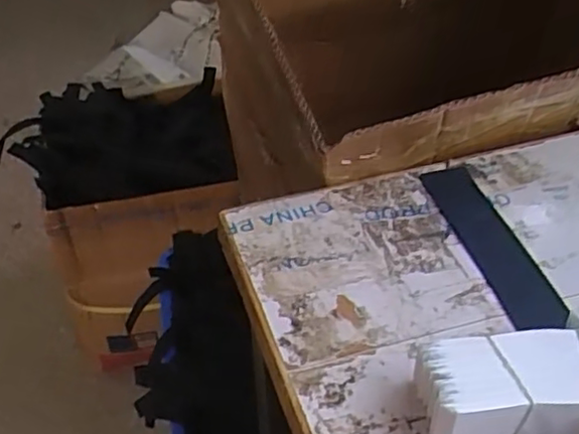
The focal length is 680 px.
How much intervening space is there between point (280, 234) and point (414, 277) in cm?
10.0

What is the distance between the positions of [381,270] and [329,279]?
0.036 meters

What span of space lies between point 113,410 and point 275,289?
869 mm

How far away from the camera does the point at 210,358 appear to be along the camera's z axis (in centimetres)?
92.2

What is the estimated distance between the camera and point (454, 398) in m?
0.344

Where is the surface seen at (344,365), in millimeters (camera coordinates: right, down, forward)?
(33, 88, 401)

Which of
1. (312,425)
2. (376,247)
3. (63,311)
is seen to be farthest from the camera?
(63,311)

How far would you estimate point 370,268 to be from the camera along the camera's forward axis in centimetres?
46.2

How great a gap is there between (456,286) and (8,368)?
1156mm

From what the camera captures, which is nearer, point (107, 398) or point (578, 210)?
point (578, 210)

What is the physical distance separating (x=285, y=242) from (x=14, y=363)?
3.515ft

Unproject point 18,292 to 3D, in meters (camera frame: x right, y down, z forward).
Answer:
(-0.609, 0.170, 1.502)

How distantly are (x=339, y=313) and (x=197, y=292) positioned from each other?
61.5 centimetres

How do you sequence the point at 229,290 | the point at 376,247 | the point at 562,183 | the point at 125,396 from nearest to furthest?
the point at 376,247 → the point at 562,183 → the point at 229,290 → the point at 125,396

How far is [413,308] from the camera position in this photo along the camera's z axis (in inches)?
17.11

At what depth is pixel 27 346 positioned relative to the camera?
1.377 m

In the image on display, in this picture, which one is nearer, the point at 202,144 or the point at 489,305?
the point at 489,305

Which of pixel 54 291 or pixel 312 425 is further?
pixel 54 291

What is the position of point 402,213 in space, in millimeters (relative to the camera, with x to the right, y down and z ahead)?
(83, -2, 502)

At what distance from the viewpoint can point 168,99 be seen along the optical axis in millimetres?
1329

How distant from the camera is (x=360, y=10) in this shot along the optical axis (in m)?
0.900

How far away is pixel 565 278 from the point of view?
0.454m

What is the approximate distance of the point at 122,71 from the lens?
2.118m
